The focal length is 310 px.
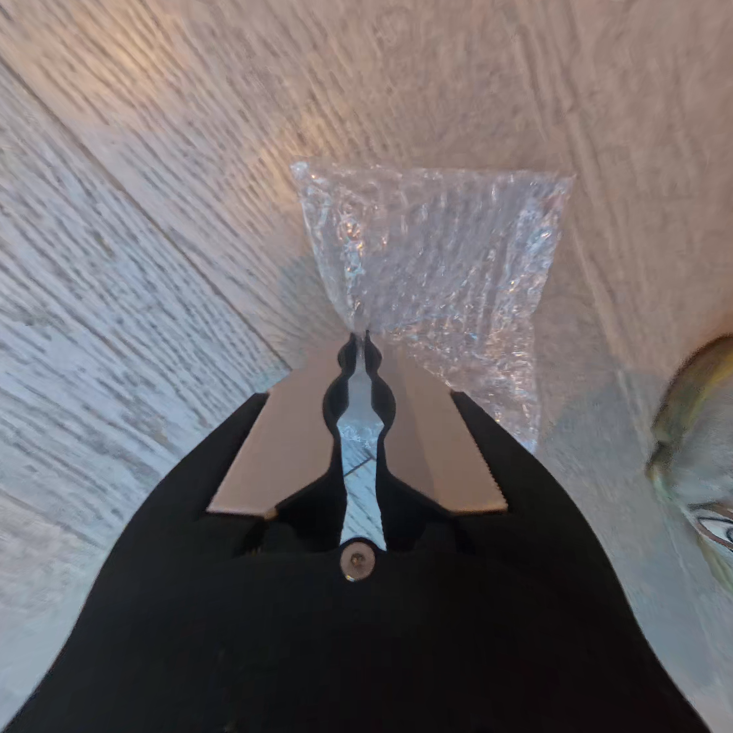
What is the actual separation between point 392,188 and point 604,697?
163mm

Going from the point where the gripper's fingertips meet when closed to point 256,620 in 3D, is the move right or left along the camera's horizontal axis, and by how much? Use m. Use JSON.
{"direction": "left", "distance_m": 0.016}

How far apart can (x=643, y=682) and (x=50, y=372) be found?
0.226m

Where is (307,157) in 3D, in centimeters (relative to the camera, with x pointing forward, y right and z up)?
(13.4, -2.6, 9.1)

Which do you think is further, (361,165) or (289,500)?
(361,165)

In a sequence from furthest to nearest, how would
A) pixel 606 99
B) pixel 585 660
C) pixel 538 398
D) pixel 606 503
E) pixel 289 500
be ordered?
pixel 606 503 > pixel 538 398 > pixel 606 99 > pixel 289 500 > pixel 585 660

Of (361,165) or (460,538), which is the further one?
(361,165)

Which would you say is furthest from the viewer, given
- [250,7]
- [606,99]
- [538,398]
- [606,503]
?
[606,503]

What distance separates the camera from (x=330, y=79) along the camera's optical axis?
125 mm

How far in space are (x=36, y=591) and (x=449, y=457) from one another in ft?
0.958

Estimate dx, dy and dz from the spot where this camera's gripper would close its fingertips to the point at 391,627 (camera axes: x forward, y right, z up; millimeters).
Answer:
(-108, 4, -52)

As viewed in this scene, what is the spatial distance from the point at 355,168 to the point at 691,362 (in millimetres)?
260

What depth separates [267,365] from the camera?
167mm

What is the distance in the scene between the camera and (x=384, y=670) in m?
0.041

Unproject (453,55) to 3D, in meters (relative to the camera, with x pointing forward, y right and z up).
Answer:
(0.129, 0.037, 0.130)

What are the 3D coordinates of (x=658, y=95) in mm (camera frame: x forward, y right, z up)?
(147, 140, 130)

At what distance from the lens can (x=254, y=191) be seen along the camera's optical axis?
0.136m

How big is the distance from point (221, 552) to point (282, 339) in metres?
0.118

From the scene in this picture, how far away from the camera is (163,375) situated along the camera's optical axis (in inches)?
6.33

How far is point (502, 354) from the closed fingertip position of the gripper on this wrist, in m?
0.092

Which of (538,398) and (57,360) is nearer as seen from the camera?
(57,360)

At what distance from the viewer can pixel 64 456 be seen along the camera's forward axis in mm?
169

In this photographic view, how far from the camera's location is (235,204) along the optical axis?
137mm

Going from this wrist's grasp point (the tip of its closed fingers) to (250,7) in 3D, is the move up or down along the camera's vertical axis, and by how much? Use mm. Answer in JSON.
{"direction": "up", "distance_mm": 118}

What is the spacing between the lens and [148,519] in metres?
0.062

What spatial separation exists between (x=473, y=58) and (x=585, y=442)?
0.810 ft

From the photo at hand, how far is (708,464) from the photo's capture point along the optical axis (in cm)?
20.8
